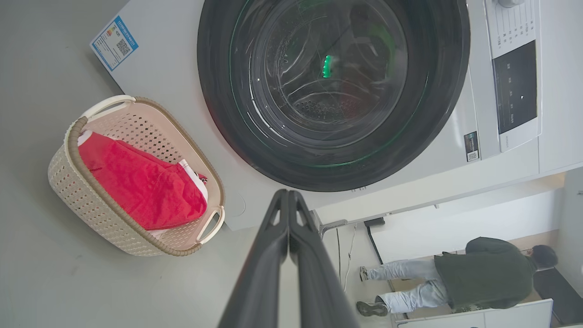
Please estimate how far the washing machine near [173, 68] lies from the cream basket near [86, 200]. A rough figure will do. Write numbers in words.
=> Twelve inches
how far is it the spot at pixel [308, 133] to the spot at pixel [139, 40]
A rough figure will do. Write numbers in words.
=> Fifteen inches
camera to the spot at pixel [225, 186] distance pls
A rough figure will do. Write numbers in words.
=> Twenty-two inches
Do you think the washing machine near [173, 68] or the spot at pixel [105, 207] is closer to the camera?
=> The spot at pixel [105, 207]
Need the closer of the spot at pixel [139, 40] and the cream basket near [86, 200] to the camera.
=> The cream basket near [86, 200]
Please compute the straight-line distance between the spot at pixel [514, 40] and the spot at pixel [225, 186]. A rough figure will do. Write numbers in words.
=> Twenty-five inches
